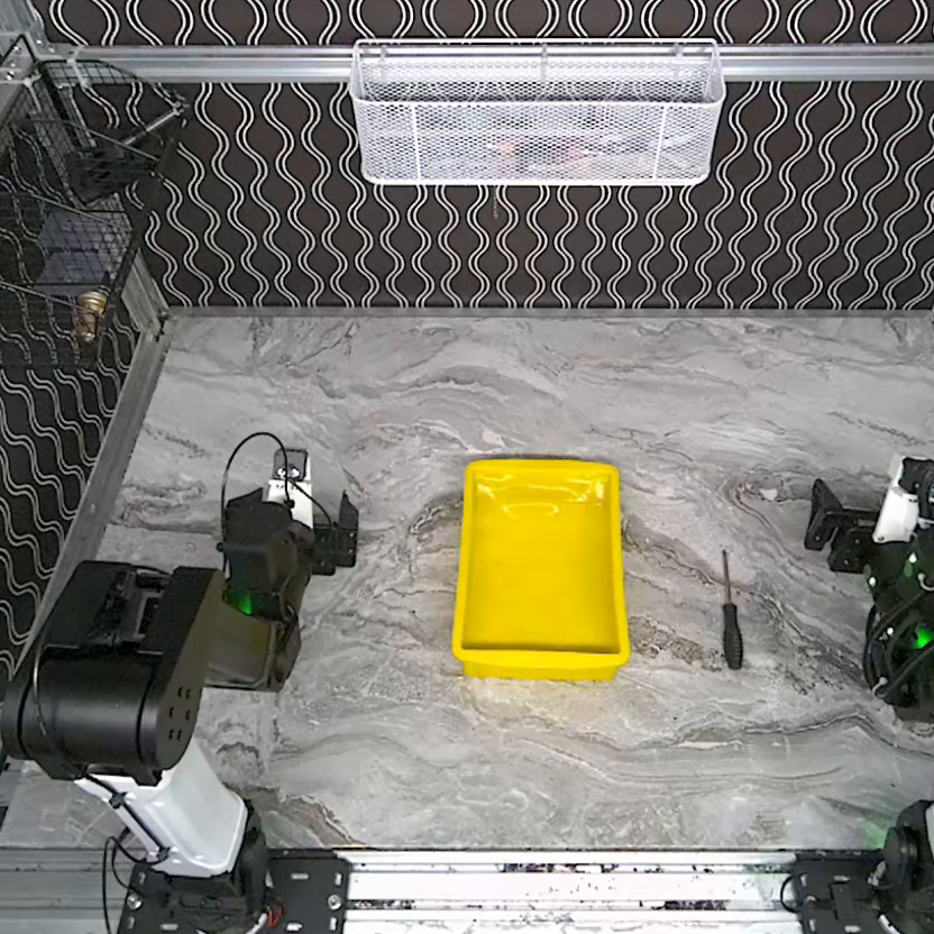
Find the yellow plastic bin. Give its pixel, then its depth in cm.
(538, 594), 94.5 cm
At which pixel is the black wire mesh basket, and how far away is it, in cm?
(27, 228), 96.1 cm
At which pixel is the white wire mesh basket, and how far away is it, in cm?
(659, 126), 88.1 cm
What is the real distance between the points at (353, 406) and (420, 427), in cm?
9.8
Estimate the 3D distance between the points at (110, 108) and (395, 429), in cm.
52.2
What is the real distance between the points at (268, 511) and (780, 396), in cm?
69.7
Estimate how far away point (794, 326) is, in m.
1.216
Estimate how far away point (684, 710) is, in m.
0.874
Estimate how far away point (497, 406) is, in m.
1.125
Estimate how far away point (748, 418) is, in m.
1.114
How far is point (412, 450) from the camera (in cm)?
108.2
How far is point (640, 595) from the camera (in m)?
0.960
